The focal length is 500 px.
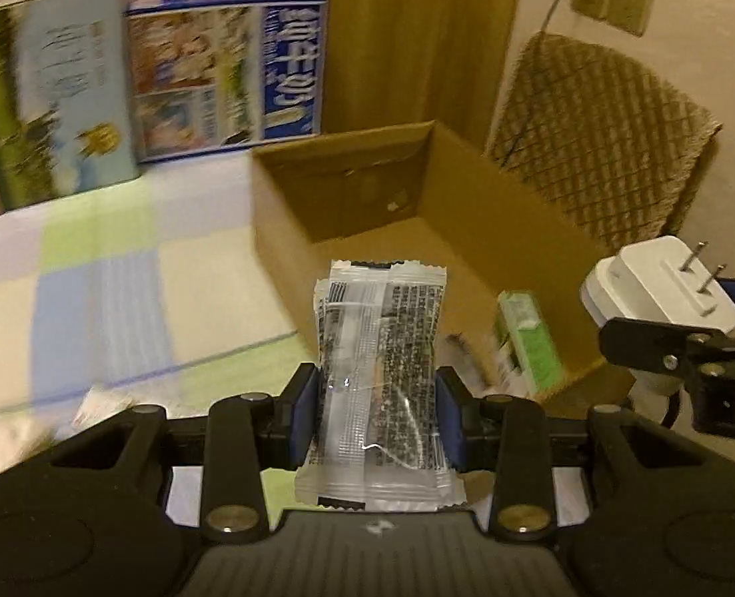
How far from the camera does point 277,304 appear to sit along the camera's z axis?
1.581 ft

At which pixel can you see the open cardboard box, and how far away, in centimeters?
(338, 153), 48.6 centimeters

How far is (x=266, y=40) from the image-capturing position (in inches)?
23.61

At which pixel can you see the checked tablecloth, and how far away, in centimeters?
[79,292], 46.0 centimeters

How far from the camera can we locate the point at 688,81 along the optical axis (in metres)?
0.63

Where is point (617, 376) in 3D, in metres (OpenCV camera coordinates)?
(0.180, 0.059, 0.326)

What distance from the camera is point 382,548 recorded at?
0.193 ft

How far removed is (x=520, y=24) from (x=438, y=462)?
101.1 cm

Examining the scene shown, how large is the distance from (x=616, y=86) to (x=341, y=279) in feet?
2.50

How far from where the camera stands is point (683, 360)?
0.15 meters

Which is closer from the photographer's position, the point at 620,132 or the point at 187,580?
the point at 187,580

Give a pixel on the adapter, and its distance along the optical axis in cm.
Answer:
(652, 286), 17.6 cm

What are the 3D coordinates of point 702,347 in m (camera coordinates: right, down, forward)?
(0.106, 0.018, 0.132)

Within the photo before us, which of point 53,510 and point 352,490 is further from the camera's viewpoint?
point 352,490

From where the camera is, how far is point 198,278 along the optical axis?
0.50 meters

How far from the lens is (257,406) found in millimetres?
107

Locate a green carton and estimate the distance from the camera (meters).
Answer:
(526,338), 0.397 meters

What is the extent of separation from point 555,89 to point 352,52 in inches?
14.80

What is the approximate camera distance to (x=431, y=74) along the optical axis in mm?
892

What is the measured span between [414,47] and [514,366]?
67.5cm

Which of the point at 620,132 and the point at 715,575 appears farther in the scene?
the point at 620,132
